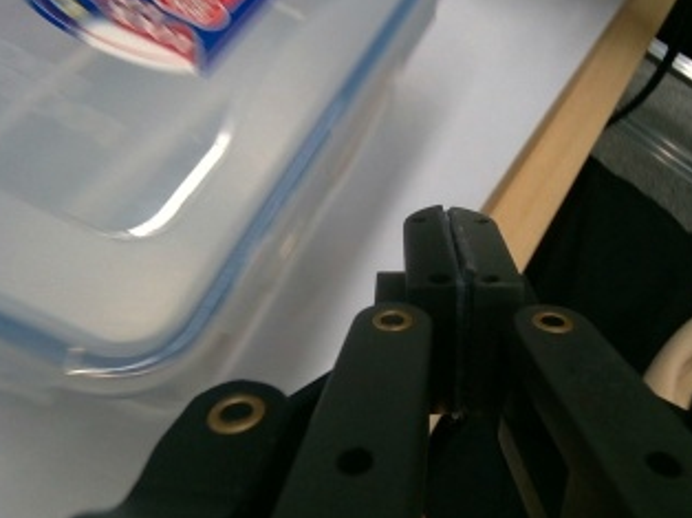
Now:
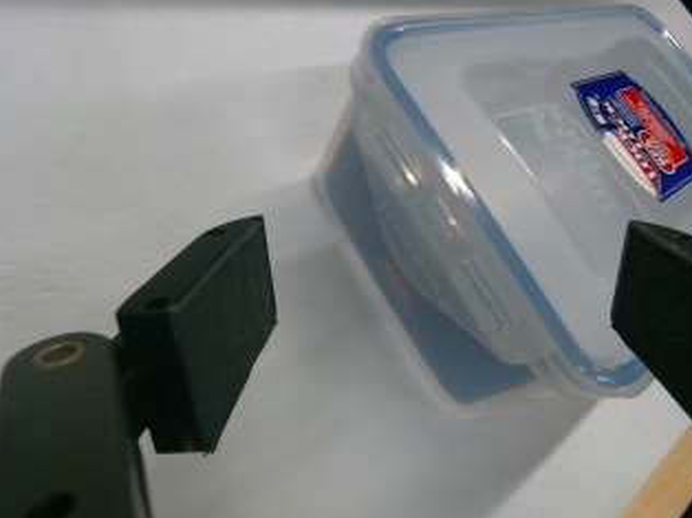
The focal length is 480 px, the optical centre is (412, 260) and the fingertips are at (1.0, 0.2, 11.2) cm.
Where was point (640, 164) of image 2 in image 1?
[161, 41]
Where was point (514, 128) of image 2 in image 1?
out of view
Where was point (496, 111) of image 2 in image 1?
out of view
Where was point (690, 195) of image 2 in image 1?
[267, 37]
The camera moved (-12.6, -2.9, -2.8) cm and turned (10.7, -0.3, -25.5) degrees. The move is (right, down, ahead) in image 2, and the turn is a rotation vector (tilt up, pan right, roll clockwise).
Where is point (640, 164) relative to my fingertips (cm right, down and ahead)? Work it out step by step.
Match in image 1: (161, 41)
Lens distortion: small
Without the rotation = (161, 41) rotated by (-10.7, 0.3, 25.5) degrees = (274, 63)
Shift in x = 274 − 640 = -366 px
Pixels from centre = 274 − 412 = -138 px
Depth = (focal length × move right − pixels from centre × move ahead) ÷ shift = (480 × (-12.6) − (-138) × (-2.8)) ÷ (-366) = (-6048 − 386.4) ÷ (-366) = -6434.4 ÷ (-366) = 17.6 cm
Right of the camera = (x − centre x) × depth ÷ focal length = (640 − 412) × 17.6 ÷ 480 = 8.4 cm
Down from the camera = (y − centre y) × depth ÷ focal length = (164 − 260) × 17.6 ÷ 480 = -3.5 cm
Offset = (right, down, depth) − fingertips = (8.4, -3.5, 17.6) − (1.0, 0.2, 11.2) = (7.4, -3.7, 6.4) cm
Would the fingertips close on that exact spot? no
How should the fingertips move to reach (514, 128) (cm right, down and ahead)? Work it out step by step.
Match in image 1: out of view, so can't triangulate
Depth ≈ 14.5 cm
Right of the camera = (x − centre x) × depth ÷ focal length = (514 − 412) × 14.5 ÷ 480 = 3.1 cm
Down from the camera = (y − centre y) × depth ÷ focal length = (128 − 260) × 14.5 ÷ 480 = -4.0 cm
Offset = (right, down, depth) − fingertips = (3.1, -4.0, 14.5) − (1.0, 0.2, 11.2) = (2.1, -4.2, 3.3) cm
Would the fingertips close on that exact spot? no
